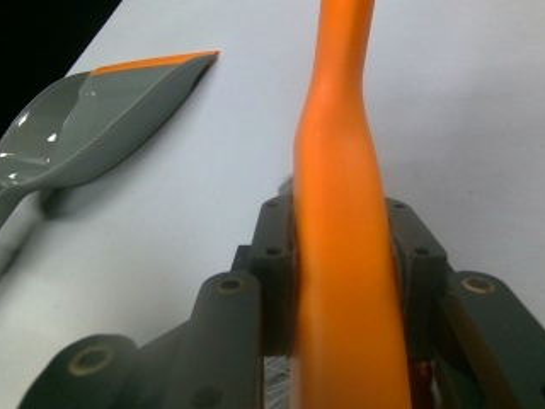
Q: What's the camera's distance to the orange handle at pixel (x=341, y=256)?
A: 0.078 meters
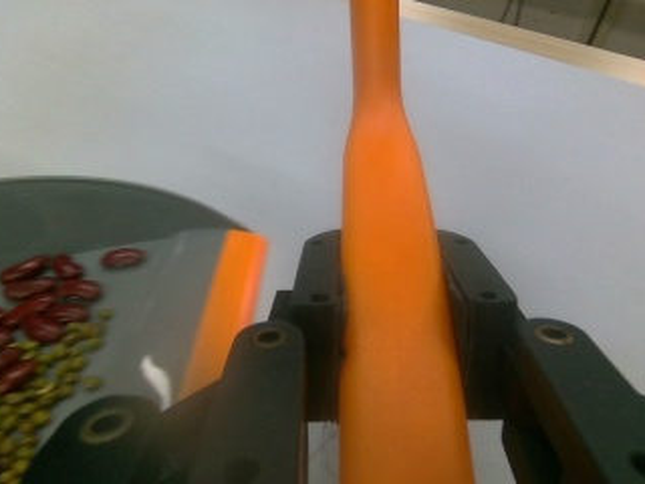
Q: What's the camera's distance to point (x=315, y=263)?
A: 0.095 meters
